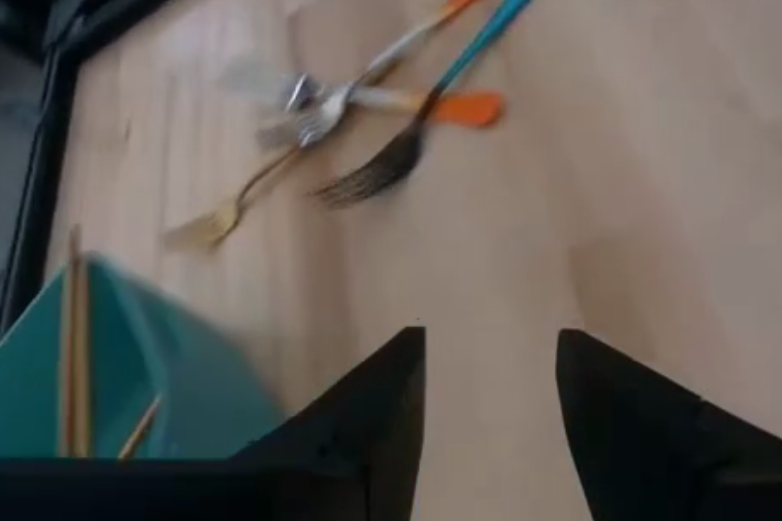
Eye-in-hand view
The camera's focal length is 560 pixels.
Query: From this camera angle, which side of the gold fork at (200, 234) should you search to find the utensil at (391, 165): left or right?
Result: Right
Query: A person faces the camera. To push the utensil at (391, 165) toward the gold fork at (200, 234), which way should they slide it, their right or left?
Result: Right
